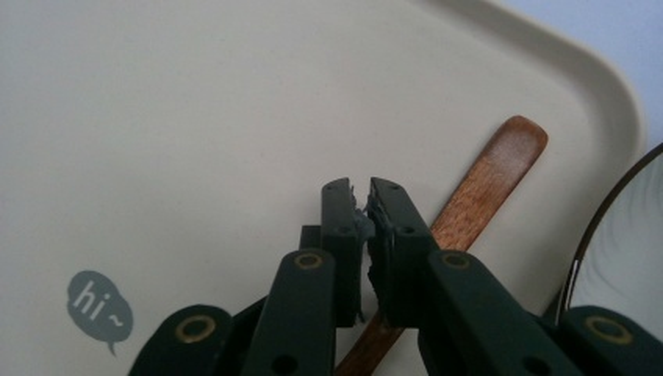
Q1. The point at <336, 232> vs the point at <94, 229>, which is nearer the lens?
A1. point at <336, 232>

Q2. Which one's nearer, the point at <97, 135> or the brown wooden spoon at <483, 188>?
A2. brown wooden spoon at <483, 188>

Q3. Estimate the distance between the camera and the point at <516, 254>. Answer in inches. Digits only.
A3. 4.5

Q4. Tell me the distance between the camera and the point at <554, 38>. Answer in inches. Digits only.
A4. 4.9

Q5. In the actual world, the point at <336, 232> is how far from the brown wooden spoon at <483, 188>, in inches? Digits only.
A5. 2.5

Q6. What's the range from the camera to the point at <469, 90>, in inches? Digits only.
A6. 5.2

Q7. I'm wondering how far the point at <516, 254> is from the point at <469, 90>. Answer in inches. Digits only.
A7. 2.5

